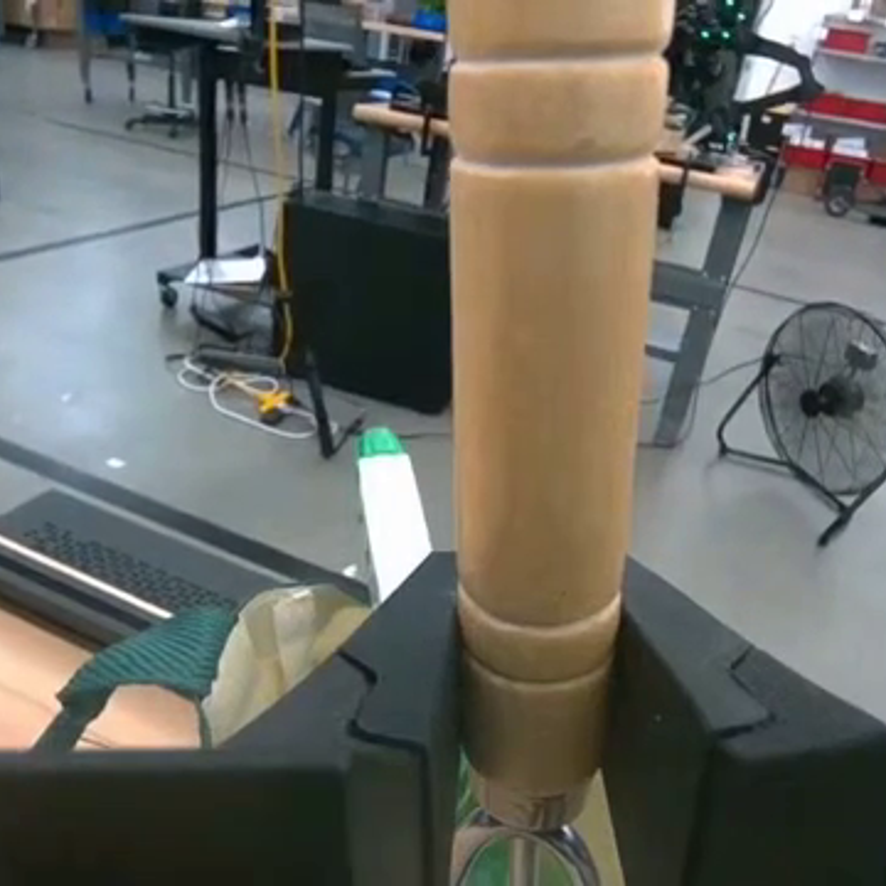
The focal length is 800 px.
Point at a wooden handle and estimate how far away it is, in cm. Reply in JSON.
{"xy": [557, 75], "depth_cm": 6.1}
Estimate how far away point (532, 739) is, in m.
0.09
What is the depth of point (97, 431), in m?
2.20
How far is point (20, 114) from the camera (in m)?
5.48
